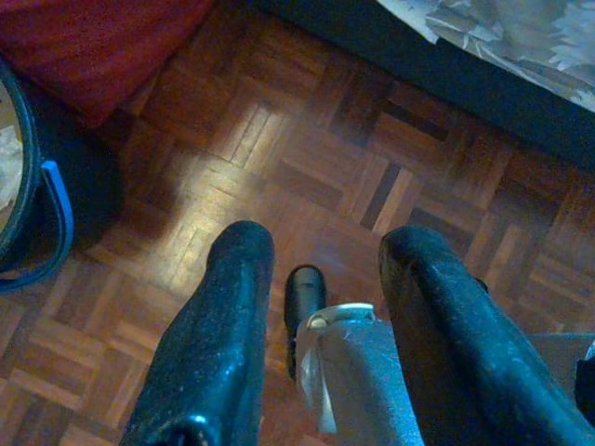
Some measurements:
**The point at column 388, row 28 and the point at column 505, row 279: which is further from the camera?**
point at column 505, row 279

**At what distance from the camera does the brown parquet floor near column 306, row 158 appear, in m?**
0.631

**How far from the camera would you say the point at column 331, row 118 is, in m?**
0.630

